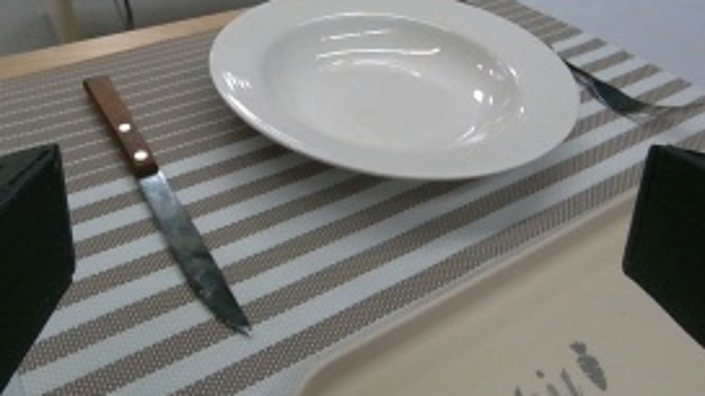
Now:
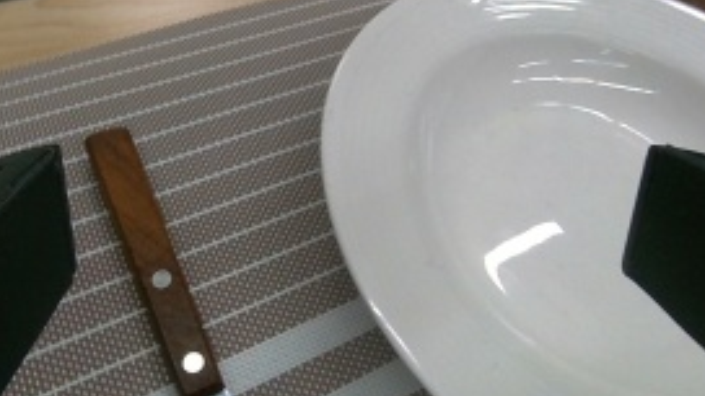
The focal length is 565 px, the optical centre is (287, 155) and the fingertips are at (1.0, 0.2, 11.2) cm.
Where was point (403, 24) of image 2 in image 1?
[255, 16]
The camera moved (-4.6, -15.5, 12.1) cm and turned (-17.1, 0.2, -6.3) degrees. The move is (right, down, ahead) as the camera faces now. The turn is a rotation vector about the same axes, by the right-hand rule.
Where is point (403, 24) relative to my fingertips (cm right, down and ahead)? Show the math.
In image 1: (255, 16)
Lens distortion: small
With the camera's turn undone = (255, 16) rotated by (17.1, -0.2, 6.3) degrees = (276, -186)
Disparity in y = -186 - 24 = -210 px
Pixels from centre = -186 - 155 = -341 px
Depth = (focal length * move down - pixels from centre * move ahead) / disparity = (565 * (-15.5) - (-341) * 12.1) / (-210) = (-8757.5 - (-4126.1)) / (-210) = -4631.4 / (-210) = 22.1 cm
Right of the camera = (x - centre x) * depth / focal length = (403 - 287) * 22.1 / 565 = 4.5 cm
Down from the camera = (y - centre y) * depth / focal length = (24 - 155) * 22.1 / 565 = -5.1 cm
From the fingertips = (right, down, depth) - fingertips = (4.5, -5.1, 22.1) - (1.0, 0.2, 11.2) = (3.5, -5.3, 10.9) cm
Would closing now pinch that exact spot? no
